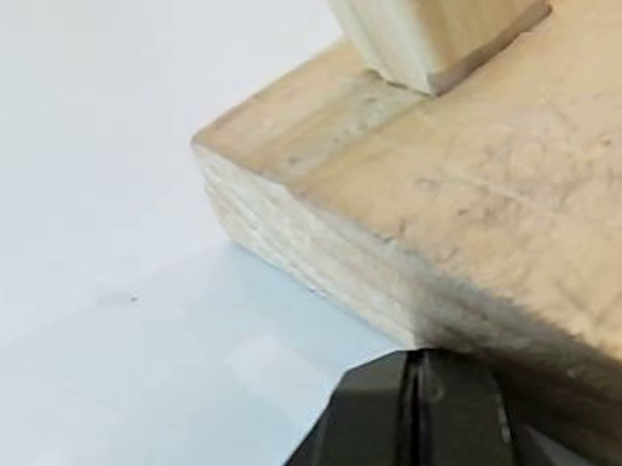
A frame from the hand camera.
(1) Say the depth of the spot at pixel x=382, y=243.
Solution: roughly 8.6 centimetres
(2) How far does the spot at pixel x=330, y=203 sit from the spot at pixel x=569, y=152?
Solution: roughly 3.8 centimetres
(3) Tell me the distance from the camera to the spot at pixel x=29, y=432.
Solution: roughly 10.9 centimetres
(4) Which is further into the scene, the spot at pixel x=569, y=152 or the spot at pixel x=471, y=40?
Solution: the spot at pixel x=471, y=40
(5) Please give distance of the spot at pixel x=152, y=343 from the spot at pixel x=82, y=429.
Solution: roughly 2.0 centimetres
